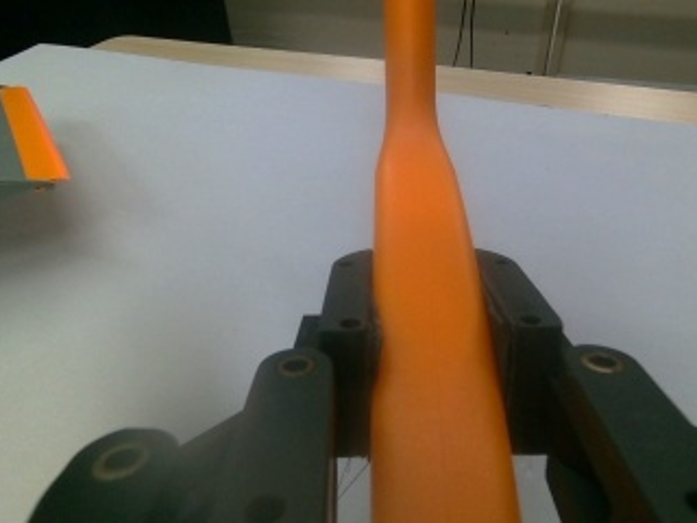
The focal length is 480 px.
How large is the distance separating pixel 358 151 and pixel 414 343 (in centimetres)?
24.7

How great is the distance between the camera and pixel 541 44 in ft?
4.150

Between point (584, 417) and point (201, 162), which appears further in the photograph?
point (201, 162)

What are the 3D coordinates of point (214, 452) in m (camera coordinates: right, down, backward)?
(-0.018, 0.026, -0.066)

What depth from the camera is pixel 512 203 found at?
26.0 centimetres

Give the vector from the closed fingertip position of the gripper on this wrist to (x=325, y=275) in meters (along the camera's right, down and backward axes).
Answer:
(-0.027, 0.001, -0.122)

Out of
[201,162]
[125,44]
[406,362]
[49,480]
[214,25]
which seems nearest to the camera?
[406,362]

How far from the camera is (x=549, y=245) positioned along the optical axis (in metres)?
0.234

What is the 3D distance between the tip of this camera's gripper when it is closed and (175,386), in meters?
0.129

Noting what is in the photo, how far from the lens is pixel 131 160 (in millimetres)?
340

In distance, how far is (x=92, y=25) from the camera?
0.958 metres

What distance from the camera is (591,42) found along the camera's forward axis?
121.9cm

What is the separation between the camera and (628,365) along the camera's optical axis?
6.8 centimetres

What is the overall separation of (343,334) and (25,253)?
26.6 cm

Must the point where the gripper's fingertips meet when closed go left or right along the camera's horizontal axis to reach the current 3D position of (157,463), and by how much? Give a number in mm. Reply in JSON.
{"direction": "left", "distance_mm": 39}

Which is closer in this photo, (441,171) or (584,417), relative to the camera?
(584,417)

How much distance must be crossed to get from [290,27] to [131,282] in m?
1.455

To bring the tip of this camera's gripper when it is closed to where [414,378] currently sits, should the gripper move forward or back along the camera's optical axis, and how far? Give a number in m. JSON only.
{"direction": "back", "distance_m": 0.031}

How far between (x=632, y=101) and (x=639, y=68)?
1062mm

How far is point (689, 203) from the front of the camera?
0.244 metres

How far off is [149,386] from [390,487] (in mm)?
156

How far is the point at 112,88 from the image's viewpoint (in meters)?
0.441

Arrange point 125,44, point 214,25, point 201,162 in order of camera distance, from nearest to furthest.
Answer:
point 201,162, point 125,44, point 214,25

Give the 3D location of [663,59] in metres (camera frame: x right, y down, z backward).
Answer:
(0.809, -0.519, -1.158)

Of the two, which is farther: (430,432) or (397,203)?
(397,203)

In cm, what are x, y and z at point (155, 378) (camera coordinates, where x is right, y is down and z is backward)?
(-7.9, 4.8, -20.1)
